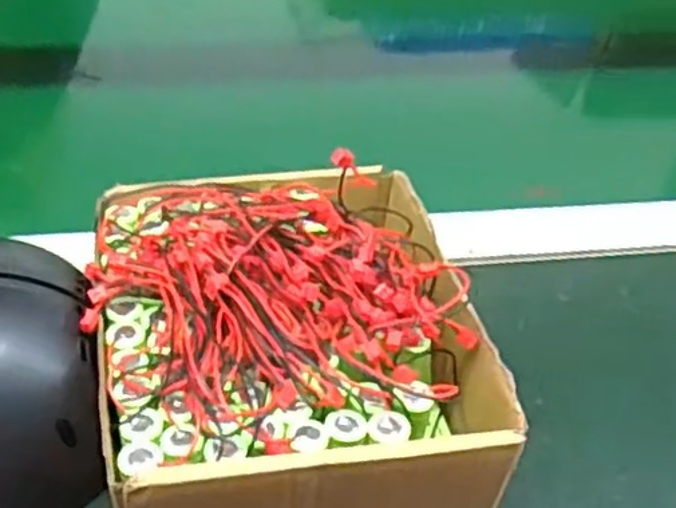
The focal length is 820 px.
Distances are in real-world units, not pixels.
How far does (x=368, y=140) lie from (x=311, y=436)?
2.419 feet

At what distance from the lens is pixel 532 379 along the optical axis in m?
0.358

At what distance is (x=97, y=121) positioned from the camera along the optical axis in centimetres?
80.9

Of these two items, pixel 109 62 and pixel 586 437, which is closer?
pixel 586 437

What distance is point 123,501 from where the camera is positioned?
233mm

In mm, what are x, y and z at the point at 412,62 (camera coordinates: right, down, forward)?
(81, -207, 946)

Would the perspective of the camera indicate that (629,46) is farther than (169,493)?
Yes

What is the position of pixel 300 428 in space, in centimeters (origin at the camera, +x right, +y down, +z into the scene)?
(-1.2, 5.7, 26.1)

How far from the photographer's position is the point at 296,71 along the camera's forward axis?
2.992 ft

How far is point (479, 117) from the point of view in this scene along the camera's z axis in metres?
0.989

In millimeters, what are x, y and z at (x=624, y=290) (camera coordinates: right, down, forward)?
(139, 19, 410)

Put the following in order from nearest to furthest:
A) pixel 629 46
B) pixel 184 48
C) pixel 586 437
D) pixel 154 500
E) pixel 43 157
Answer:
pixel 154 500
pixel 586 437
pixel 43 157
pixel 184 48
pixel 629 46

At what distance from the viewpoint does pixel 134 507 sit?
233 mm

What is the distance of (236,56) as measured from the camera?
0.881 meters

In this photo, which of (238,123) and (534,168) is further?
(534,168)

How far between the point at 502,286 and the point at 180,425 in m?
0.196

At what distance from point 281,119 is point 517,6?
27.7cm

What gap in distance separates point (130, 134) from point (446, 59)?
1.181ft

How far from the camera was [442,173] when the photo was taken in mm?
1014

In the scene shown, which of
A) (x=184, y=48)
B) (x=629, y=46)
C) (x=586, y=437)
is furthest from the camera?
(x=629, y=46)

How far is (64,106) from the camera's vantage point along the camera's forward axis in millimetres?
782

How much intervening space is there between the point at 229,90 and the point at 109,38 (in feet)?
0.454

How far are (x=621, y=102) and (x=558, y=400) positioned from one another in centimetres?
70.6
